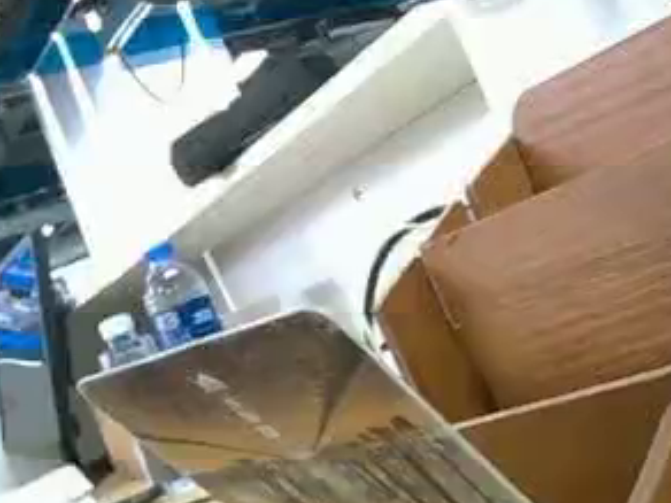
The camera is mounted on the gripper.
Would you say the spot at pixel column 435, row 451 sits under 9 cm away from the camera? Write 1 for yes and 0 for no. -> 0
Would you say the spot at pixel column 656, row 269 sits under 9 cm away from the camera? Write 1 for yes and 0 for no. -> 0
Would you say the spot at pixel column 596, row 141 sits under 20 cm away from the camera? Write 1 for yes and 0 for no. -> 0
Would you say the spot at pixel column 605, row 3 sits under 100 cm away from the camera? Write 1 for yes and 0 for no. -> 1
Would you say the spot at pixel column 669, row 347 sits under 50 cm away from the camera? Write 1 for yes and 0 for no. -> 1
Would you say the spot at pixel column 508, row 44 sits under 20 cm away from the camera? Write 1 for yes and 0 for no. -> 0
